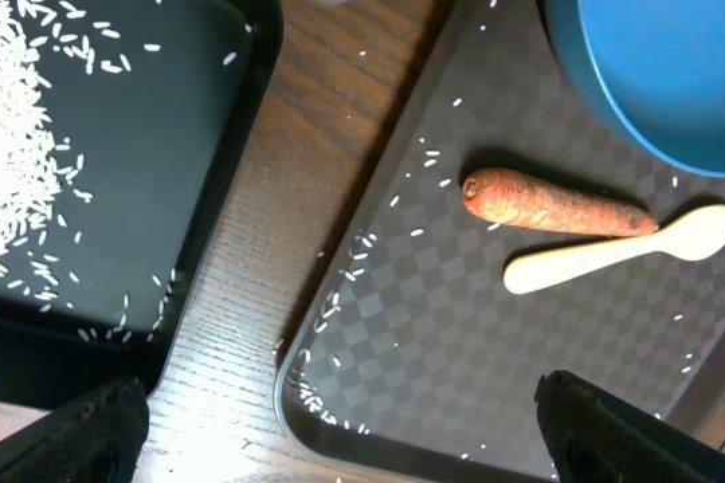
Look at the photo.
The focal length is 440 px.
(1) After the wrist spins the camera half a turn around its viewing axis, where would the orange-brown stick located at (510, 199) be relative to the light blue cup located at (662, 58): right or left?
Solution: right
(2) If the image centre were the origin and the x-axis pointed left, would the orange-brown stick located at (510, 199)'s x value be negative or positive?
Solution: negative
(3) If this image were spun half a turn, would the gripper appear left of the light blue cup located at (662, 58)?
Solution: no
(4) Sweeping a ruler's edge top-to-bottom across the picture, which object does it meet first, the orange-brown stick located at (510, 199) or the light blue cup located at (662, 58)?
Solution: the light blue cup
(5) If a horizontal line swept down the image from its top edge, which would it touch first, the orange-brown stick located at (510, 199) or the light blue cup located at (662, 58)?
Solution: the light blue cup
